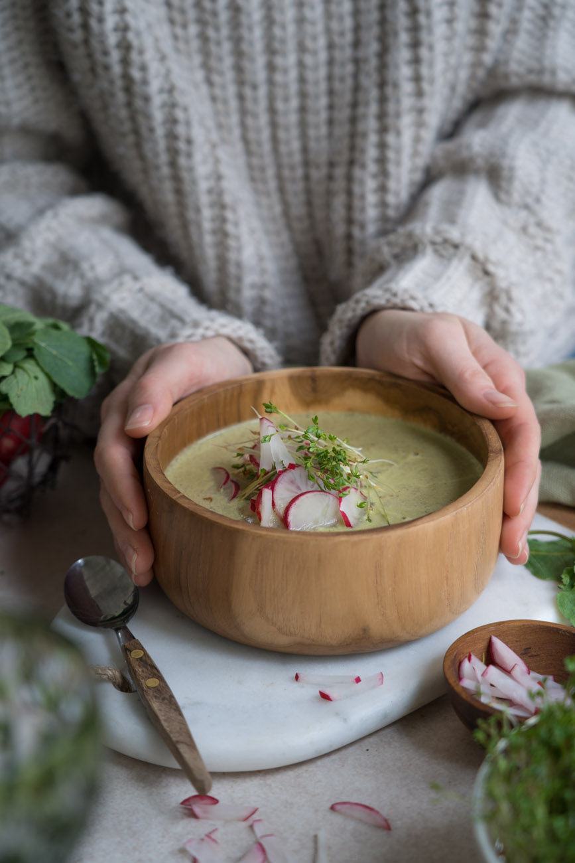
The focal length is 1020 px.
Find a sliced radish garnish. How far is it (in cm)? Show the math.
Position in the image: (351, 688)
Edges: (319, 696), (383, 678)
Span in pixels = sqrt((383 - 319)^2 + (696 - 678)^2) = 66 px
True span ≈ 3.2 cm
Depth = focal length * true span / span in pixels = 1020 * 3.2 / 66 = 49.5 cm
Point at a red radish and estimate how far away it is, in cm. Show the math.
Position in the image: (217, 808)
Edges: (181, 802), (255, 814)
Span in pixels = sqrt((255 - 181)^2 + (814 - 802)^2) = 75 px
True span ≈ 3.4 cm
Depth = focal length * true span / span in pixels = 1020 * 3.4 / 75 = 46.2 cm
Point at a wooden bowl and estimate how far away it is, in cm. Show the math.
Position in the image: (322, 563)
Edges: (149, 525), (498, 532)
Span in pixels = sqrt((498 - 149)^2 + (532 - 525)^2) = 349 px
True span ≈ 17.0 cm
Depth = focal length * true span / span in pixels = 1020 * 17.0 / 349 = 49.7 cm
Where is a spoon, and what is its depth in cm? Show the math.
Position in the image: (114, 612)
Edges: (81, 558), (207, 791)
Span in pixels = sqrt((207 - 81)^2 + (791 - 558)^2) = 265 px
True span ≈ 14.0 cm
Depth = focal length * true span / span in pixels = 1020 * 14.0 / 265 = 53.9 cm
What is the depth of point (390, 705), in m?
0.501
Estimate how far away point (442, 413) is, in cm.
62.8
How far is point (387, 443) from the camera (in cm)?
63.0
